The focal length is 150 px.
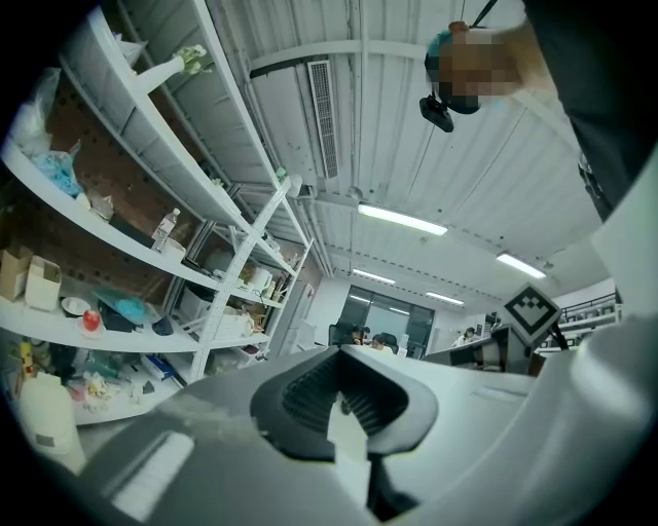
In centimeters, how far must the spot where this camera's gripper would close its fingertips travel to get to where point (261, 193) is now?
153.0

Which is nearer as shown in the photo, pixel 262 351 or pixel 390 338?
pixel 262 351

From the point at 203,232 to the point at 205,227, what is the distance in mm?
49

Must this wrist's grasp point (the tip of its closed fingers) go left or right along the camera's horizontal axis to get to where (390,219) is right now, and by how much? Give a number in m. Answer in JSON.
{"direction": "right", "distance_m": 0.716}

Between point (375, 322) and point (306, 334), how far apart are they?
10.584ft

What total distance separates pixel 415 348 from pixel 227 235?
243.49 inches

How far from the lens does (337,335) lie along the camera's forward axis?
2.396 meters

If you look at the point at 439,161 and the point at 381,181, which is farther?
the point at 381,181

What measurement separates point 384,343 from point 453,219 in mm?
2178

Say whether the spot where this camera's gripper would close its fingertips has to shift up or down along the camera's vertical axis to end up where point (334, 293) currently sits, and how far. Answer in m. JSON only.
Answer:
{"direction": "down", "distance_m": 0.876}

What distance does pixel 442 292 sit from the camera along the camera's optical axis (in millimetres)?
4148

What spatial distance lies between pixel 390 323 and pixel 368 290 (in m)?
1.420

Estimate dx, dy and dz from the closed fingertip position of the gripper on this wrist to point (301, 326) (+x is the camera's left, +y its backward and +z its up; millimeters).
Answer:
(639, -2764, -1086)

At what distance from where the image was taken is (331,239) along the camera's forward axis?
154.31 inches

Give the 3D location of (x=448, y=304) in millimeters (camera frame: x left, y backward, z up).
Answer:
(-4246, -4934, -1375)

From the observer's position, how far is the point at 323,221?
3.237 meters

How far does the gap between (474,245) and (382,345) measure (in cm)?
210.9

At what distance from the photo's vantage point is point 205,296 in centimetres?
106.5

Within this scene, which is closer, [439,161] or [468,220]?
[439,161]

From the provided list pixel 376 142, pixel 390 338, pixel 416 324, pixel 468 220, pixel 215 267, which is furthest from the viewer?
pixel 416 324

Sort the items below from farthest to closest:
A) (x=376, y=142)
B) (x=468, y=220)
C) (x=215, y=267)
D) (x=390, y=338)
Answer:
(x=390, y=338) → (x=468, y=220) → (x=376, y=142) → (x=215, y=267)

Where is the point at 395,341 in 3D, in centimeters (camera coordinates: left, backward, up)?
(-103.7, -240.3, -126.2)

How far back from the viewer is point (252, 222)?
1.711 meters

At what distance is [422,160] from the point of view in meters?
1.391

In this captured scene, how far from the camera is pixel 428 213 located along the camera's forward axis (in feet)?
6.691

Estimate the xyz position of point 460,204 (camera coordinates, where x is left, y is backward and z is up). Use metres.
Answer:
(-1.657, -1.637, 0.830)

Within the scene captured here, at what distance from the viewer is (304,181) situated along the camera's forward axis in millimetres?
1864
